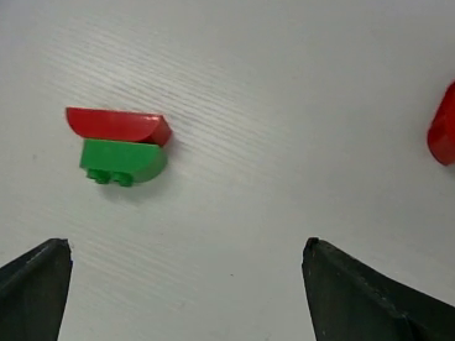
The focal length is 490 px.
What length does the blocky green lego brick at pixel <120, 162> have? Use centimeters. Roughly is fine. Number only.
5

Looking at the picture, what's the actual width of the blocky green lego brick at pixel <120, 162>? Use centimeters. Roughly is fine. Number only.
3

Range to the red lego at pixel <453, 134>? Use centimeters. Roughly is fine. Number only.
27

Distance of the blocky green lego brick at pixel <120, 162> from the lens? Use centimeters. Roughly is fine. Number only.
29

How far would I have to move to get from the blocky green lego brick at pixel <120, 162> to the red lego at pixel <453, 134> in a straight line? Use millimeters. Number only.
189

